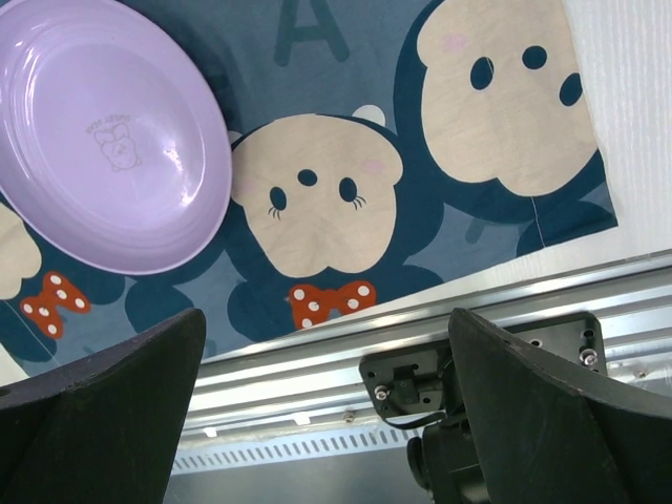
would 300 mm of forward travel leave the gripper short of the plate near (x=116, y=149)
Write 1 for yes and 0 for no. 0
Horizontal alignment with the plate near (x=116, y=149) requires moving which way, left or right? I'm going with left.
